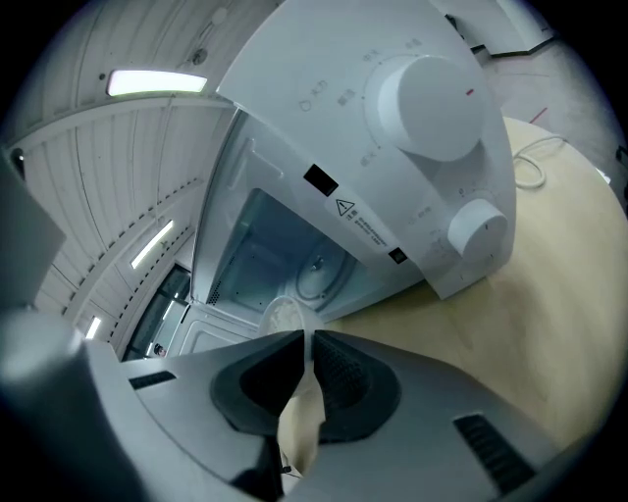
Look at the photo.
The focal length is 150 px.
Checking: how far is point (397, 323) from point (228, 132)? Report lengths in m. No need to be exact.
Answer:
Roughly 0.26 meters.
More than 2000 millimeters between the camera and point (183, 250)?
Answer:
Yes.
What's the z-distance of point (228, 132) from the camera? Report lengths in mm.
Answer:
70 millimeters, roughly.
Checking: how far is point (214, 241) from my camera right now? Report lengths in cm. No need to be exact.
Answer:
I'd say 14 centimeters.
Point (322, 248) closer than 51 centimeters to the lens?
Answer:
Yes.
